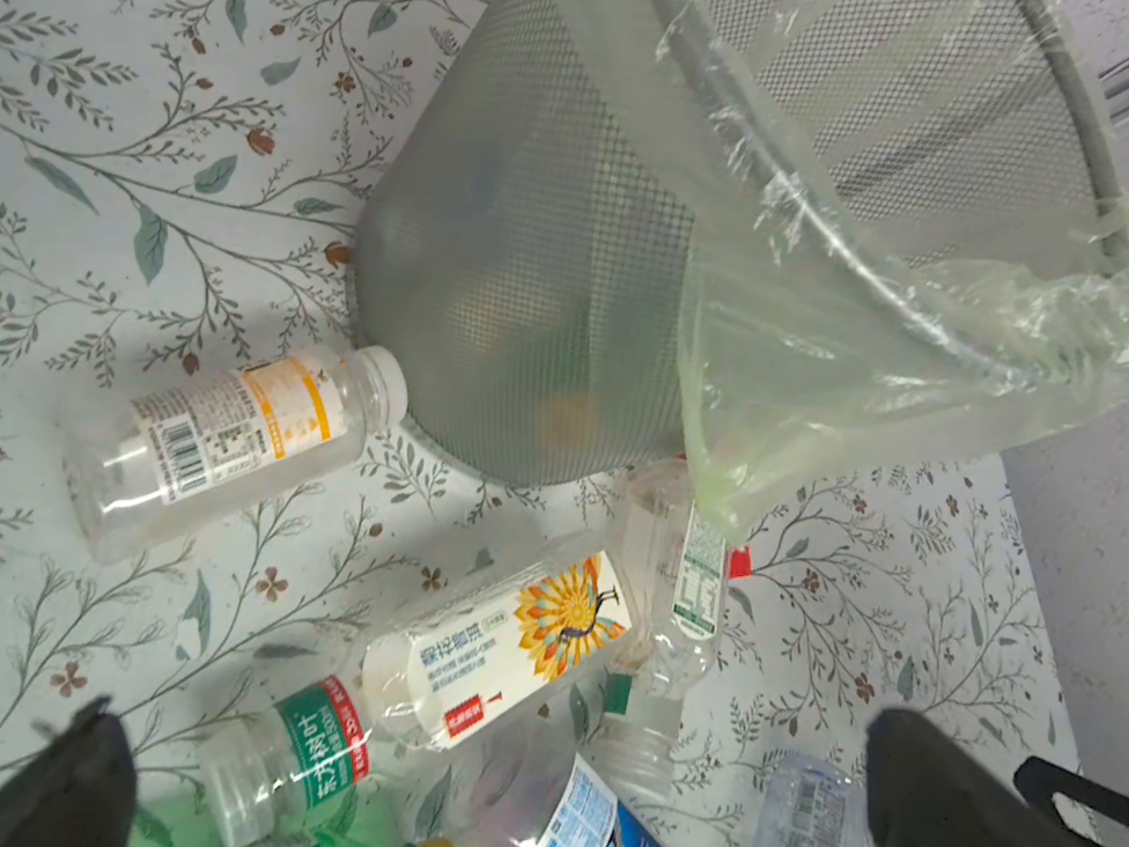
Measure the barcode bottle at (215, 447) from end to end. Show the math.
Real size ≈ 14.5 cm
Edges: (70, 496), (404, 385)
Size in the image = √((404 − 70)² + (496 − 385)²) = 352 px
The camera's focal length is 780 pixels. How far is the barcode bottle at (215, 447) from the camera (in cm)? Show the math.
Depth = focal length × real size ÷ size in the image = 780 × 14.5 ÷ 352 = 32.1 cm
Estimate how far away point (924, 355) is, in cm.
21.1
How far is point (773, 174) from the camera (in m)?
0.195
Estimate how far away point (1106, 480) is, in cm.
71.6
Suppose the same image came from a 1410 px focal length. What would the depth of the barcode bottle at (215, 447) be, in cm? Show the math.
Depth = focal length × real size ÷ size in the image = 1410 × 14.5 ÷ 352 = 58.1 cm
